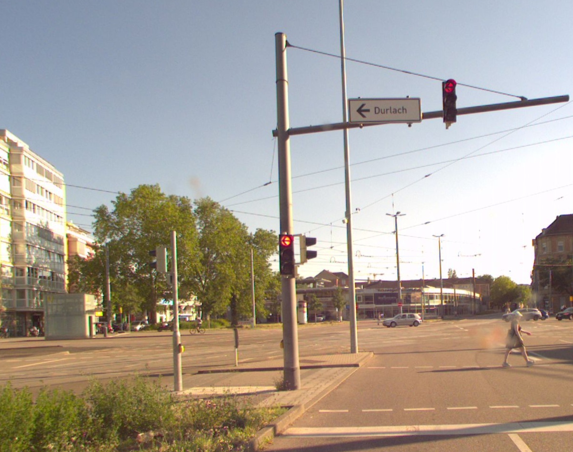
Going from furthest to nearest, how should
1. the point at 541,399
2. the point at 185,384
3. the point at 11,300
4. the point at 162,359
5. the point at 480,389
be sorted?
the point at 11,300 > the point at 162,359 > the point at 185,384 > the point at 480,389 > the point at 541,399

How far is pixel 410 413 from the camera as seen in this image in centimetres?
649

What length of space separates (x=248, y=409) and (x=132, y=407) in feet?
4.73

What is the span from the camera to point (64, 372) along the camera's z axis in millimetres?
15995

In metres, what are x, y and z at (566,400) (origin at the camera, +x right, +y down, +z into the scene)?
(4.76, 2.86, 6.82)

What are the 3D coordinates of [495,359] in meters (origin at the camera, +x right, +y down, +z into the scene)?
(6.85, 4.20, 13.79)

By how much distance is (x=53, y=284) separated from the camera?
70627mm

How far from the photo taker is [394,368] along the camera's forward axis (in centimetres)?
1214

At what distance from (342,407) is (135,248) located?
6714 centimetres

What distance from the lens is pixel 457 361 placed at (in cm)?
1333

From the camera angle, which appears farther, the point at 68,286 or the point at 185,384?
the point at 68,286

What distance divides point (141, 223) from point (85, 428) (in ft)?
215

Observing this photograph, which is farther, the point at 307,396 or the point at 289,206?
the point at 289,206

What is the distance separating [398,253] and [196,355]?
134 feet

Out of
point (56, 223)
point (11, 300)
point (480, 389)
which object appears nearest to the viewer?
point (480, 389)

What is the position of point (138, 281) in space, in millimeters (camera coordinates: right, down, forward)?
(-19045, 7648, 66803)

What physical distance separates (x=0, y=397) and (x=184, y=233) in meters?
58.9

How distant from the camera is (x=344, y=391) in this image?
883 cm

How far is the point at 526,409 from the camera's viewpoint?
631 centimetres

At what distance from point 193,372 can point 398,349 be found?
8.47 m

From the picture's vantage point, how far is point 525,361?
1186cm

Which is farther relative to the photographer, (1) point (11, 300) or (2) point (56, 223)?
(2) point (56, 223)

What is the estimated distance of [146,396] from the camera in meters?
6.32
